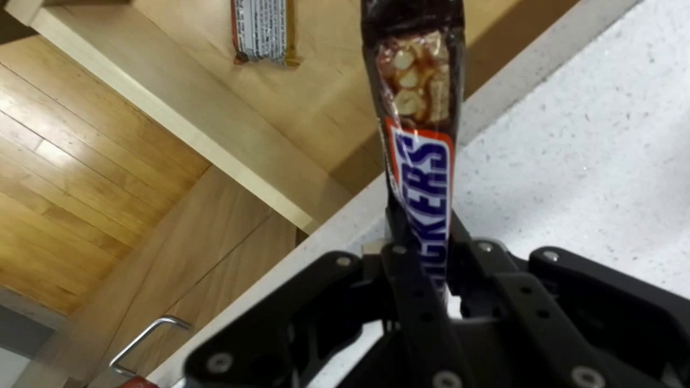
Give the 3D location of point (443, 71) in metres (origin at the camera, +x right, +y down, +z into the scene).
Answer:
(0.027, -0.035, 0.113)

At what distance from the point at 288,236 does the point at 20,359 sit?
163.6cm

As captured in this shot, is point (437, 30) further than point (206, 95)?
No

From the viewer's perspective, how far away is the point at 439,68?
11.2 centimetres

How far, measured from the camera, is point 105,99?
3.486 ft

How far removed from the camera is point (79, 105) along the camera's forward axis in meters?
1.067

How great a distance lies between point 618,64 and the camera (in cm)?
16.5

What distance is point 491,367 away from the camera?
84 millimetres

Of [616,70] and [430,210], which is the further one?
[616,70]

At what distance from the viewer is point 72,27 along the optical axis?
8.07 inches

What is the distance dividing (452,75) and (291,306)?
0.078 meters

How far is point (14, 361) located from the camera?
1.401m

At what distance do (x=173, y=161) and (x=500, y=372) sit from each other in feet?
3.999

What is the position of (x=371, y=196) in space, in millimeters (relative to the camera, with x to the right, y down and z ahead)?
(13, 2, 218)

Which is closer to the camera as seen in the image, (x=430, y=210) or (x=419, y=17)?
(x=419, y=17)

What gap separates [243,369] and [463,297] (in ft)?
0.253

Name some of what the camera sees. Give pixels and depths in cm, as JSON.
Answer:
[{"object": "chocolate bar", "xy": [418, 135], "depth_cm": 12.3}]

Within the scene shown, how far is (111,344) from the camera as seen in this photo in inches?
24.17
